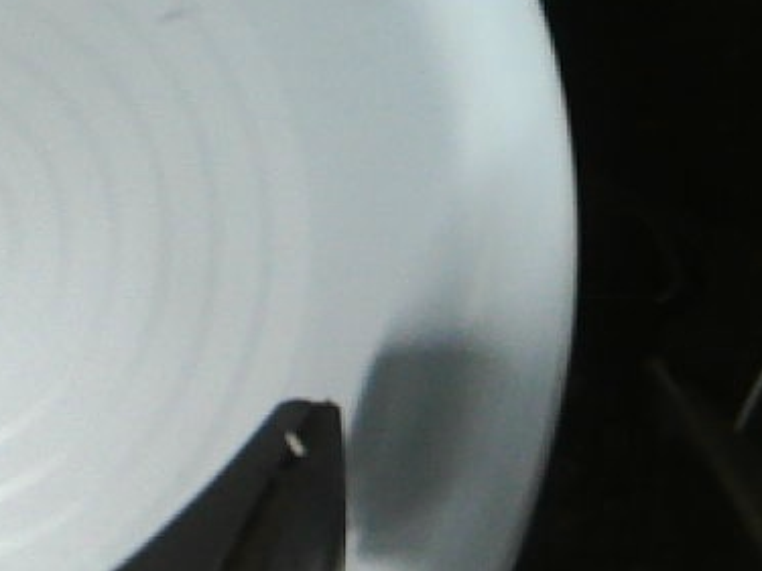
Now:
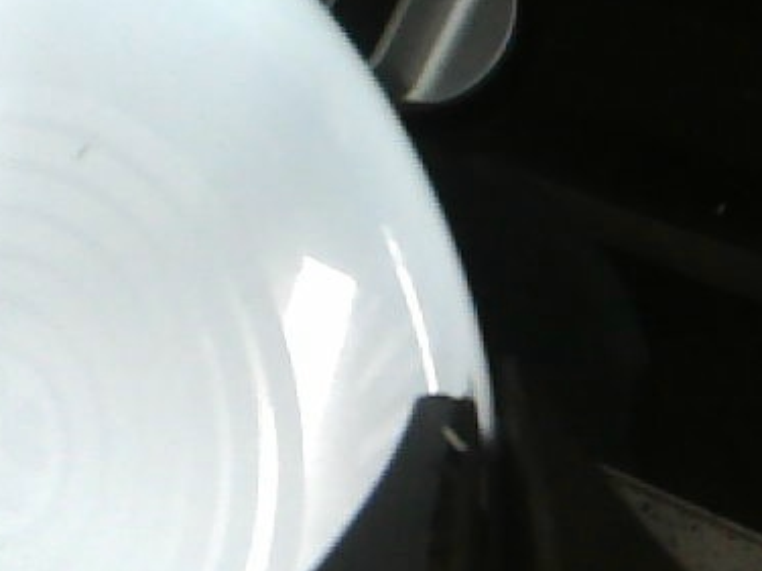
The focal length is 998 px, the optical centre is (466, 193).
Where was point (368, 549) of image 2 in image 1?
on the gripper
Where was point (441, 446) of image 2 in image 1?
on the gripper
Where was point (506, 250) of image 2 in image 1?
out of view
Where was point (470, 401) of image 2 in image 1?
on the gripper
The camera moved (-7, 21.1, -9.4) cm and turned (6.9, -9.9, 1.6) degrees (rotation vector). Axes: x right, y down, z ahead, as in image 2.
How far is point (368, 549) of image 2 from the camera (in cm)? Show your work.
In image 1: it moves with the camera, so can't triangulate
Depth ~ 8.1 cm
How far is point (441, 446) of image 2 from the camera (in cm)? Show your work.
In image 1: it moves with the camera, so can't triangulate
Depth ~ 9.8 cm
